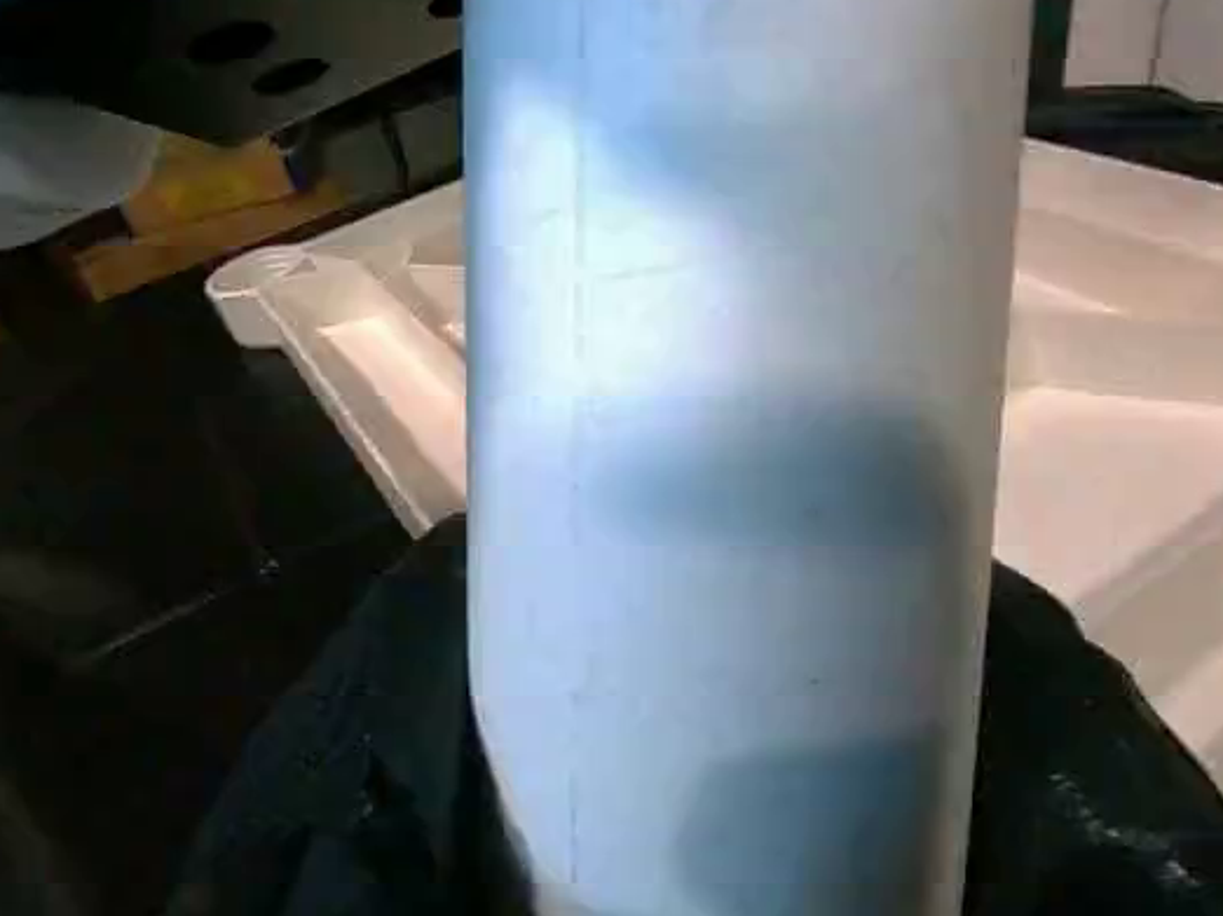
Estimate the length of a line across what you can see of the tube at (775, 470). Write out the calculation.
Real size ≈ 3.9 cm
Edges: (472, 470), (994, 470)
Size in pixels = 994 − 472 = 522 px
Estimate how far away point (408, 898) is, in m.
0.064
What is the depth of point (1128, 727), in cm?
6.8
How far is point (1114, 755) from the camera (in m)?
0.066
